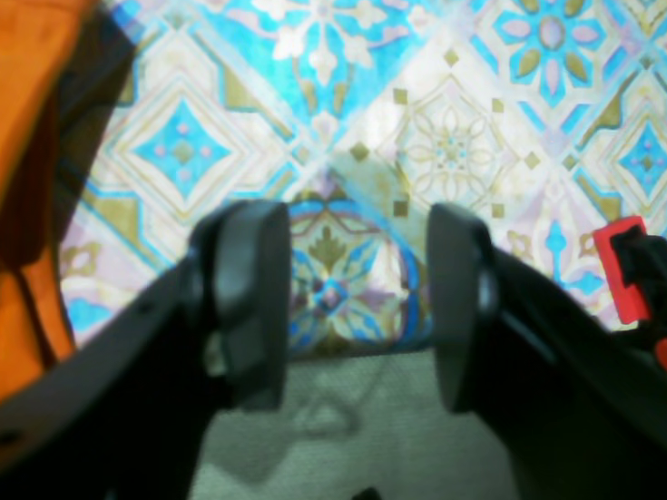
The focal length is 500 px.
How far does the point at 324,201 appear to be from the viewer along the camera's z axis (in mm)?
229

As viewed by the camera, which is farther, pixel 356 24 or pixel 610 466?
pixel 356 24

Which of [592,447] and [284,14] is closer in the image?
[592,447]

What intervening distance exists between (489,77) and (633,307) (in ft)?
0.472

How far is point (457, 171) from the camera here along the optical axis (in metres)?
0.247

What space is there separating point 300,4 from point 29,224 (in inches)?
5.81

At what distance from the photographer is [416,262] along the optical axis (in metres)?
0.240

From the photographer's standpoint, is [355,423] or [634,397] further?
[355,423]

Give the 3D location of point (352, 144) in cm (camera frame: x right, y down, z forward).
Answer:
(0.9, -4.9, 23.3)

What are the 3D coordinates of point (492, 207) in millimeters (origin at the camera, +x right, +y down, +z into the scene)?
(81, -22, 252)

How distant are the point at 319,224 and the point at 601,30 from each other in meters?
0.193

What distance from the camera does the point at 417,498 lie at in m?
1.040

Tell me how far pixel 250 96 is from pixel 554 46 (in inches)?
6.47

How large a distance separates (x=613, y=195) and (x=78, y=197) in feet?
0.878

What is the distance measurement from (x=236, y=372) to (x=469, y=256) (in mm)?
47

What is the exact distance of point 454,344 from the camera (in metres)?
0.096

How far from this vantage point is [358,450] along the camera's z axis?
1008mm

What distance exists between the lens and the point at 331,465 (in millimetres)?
993

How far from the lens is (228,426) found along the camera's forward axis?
943 millimetres

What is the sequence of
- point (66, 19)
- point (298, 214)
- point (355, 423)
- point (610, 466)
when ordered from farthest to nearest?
point (355, 423)
point (298, 214)
point (66, 19)
point (610, 466)

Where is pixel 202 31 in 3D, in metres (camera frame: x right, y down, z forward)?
(-0.056, -0.093, 0.217)

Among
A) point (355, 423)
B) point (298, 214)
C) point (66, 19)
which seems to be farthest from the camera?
point (355, 423)

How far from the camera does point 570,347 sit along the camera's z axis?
7.1 cm
